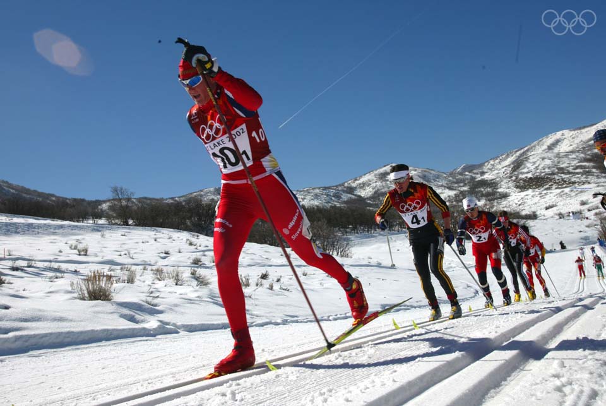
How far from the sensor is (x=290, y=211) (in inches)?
122

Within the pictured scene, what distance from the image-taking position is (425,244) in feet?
17.9

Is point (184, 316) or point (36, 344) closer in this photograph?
point (36, 344)

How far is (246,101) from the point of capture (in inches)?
114

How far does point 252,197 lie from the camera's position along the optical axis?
3078mm

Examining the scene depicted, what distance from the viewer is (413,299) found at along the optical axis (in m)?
10.7

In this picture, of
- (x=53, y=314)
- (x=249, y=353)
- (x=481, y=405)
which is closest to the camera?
(x=481, y=405)

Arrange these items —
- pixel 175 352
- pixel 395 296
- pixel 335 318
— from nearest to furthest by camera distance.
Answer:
1. pixel 175 352
2. pixel 335 318
3. pixel 395 296

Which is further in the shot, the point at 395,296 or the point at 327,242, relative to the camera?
the point at 327,242

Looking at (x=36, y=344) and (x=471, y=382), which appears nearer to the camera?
(x=471, y=382)

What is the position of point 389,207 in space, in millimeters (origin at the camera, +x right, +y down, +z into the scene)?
(1312, 67, 5840)

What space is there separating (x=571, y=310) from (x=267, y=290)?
21.2 ft

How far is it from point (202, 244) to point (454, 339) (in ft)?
62.1

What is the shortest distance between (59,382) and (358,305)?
2.31 metres

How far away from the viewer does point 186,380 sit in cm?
226

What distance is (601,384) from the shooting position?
1547 millimetres

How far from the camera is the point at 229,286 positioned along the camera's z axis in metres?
2.79

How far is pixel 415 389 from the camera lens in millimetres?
1552

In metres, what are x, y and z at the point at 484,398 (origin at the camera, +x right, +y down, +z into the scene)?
(0.70, 0.75, 1.49)

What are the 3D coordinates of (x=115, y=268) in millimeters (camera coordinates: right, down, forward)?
(-5350, 1870, 11008)

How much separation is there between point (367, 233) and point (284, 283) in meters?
56.9

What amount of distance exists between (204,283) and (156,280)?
115 centimetres

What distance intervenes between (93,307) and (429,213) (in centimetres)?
471
